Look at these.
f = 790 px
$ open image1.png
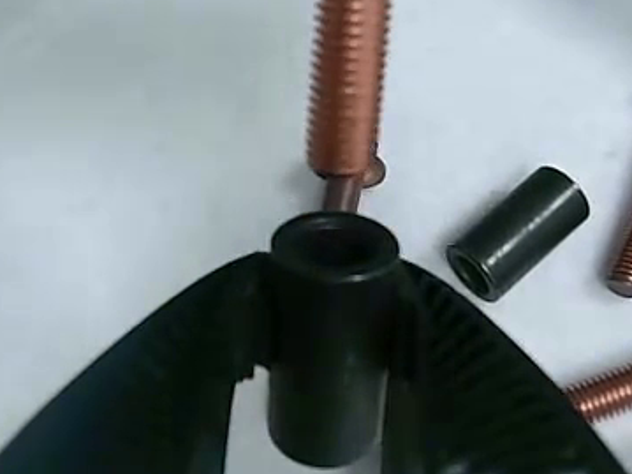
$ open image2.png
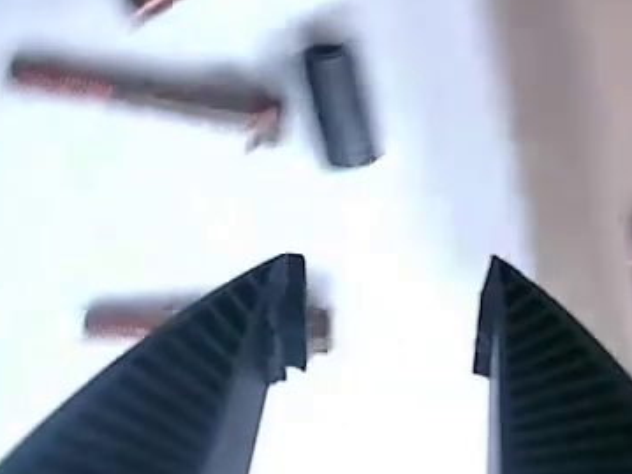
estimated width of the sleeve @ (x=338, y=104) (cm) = 1.4
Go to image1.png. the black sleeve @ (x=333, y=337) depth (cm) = 11.3
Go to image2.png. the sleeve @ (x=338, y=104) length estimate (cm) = 3.6
